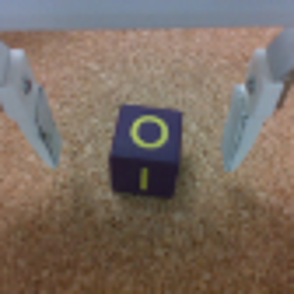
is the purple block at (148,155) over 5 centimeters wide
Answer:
no
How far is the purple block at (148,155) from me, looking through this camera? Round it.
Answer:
7 inches
